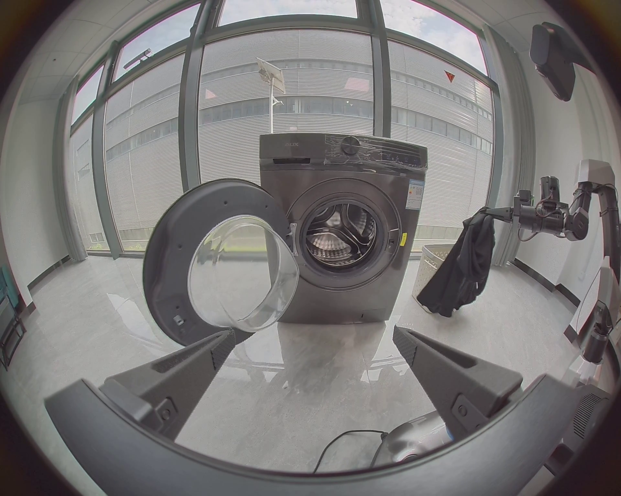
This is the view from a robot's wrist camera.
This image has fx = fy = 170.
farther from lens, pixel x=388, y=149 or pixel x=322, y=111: pixel x=322, y=111
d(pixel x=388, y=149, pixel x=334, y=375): 85 centimeters
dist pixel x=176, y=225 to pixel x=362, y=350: 80 centimeters
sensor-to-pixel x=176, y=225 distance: 24 centimeters
